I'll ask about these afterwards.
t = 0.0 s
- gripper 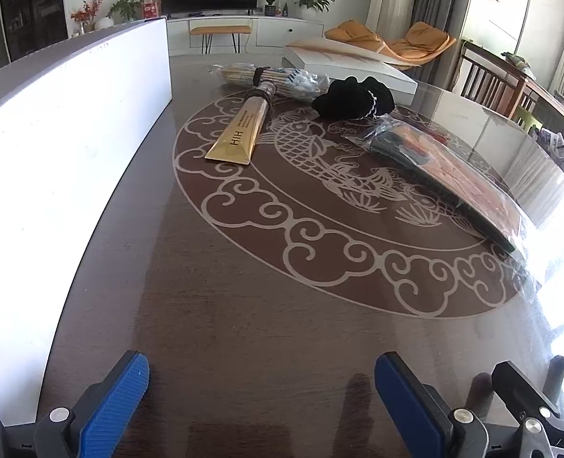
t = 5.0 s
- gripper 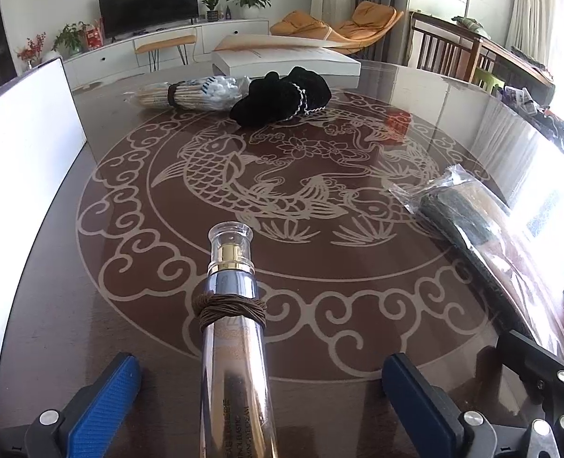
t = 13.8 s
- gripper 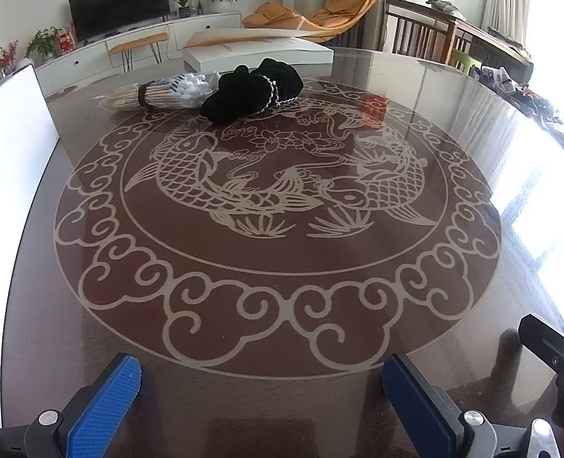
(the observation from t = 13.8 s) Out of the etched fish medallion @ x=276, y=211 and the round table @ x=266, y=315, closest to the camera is the round table.
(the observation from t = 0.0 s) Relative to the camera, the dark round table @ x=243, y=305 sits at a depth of 13.2 centimeters.
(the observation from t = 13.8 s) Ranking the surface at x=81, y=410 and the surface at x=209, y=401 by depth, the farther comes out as the surface at x=209, y=401.
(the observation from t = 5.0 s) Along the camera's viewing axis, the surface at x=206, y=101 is 25.5 centimeters out.
